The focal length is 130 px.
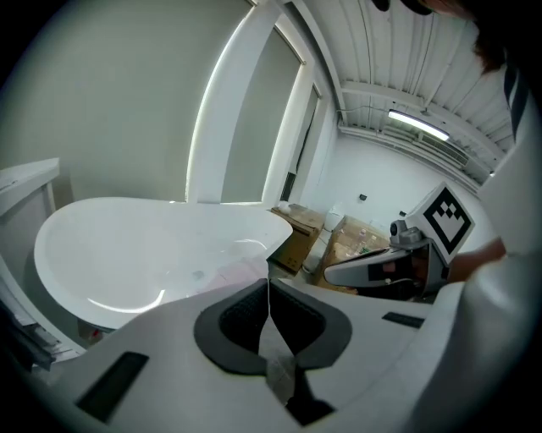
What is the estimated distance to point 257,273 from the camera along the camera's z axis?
0.335 meters

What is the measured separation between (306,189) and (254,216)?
1558 millimetres

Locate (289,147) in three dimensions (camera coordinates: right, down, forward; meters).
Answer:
(0.254, -0.819, 1.387)

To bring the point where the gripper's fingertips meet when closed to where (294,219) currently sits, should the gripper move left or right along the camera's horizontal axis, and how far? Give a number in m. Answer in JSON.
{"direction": "right", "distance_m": 0.219}

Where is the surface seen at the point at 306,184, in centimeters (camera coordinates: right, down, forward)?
(71.4, -58.4, 222.6)

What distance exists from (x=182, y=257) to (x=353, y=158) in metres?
3.731

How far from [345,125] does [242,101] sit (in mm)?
3040

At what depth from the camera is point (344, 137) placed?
2671 millimetres

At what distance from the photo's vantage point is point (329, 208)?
3.148m

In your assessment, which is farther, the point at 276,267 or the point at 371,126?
the point at 371,126

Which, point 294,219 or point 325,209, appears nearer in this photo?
point 294,219

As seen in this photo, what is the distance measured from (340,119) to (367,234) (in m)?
3.142

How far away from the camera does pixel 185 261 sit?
2.367 feet

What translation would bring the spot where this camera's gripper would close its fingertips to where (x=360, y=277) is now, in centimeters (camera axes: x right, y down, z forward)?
(9.5, 1.4, 0.6)

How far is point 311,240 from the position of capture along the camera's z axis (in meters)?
0.997

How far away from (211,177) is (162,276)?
71.3 cm

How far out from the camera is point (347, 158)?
2737 millimetres

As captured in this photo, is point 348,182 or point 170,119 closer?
point 170,119

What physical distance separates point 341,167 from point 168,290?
373.9 centimetres

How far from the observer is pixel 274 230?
1043mm

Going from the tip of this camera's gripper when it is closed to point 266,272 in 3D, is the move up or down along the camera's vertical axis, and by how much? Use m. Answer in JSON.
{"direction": "down", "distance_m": 0.113}

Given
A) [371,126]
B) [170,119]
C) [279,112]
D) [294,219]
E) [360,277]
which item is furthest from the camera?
[371,126]

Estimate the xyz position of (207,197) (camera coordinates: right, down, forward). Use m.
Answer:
(-0.431, -0.140, 0.870)

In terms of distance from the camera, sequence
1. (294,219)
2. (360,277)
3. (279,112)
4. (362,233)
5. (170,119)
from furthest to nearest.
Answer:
1. (279,112)
2. (294,219)
3. (362,233)
4. (170,119)
5. (360,277)

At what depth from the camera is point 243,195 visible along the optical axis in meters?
1.390

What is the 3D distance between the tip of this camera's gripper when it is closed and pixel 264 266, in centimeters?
28.3

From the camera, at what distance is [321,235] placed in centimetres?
239.6
